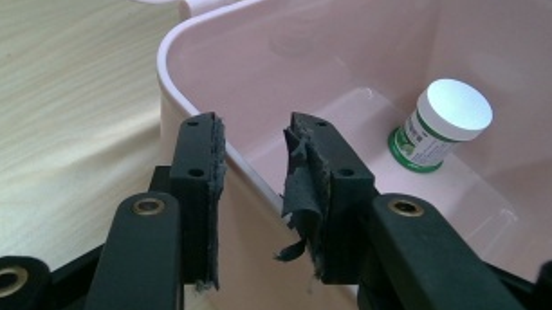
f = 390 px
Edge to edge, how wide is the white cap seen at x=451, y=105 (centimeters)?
3.9
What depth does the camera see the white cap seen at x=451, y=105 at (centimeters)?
23.7
